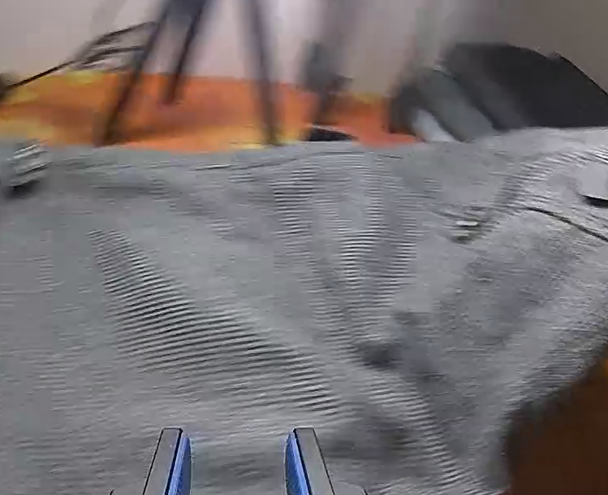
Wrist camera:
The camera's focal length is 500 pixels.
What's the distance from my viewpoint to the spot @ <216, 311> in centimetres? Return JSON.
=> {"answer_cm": 20.8}
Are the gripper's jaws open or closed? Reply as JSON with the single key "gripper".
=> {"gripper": "open"}
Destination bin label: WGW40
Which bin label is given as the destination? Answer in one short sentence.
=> The destination bin label is WGW40.
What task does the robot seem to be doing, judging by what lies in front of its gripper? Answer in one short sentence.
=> It seems to be handling or approaching a large piece of cloth.
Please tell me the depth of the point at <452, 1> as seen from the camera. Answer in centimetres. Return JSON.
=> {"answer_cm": 50.1}
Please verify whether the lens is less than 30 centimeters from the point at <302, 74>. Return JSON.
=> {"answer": false}
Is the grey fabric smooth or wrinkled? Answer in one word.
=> Wrinkled
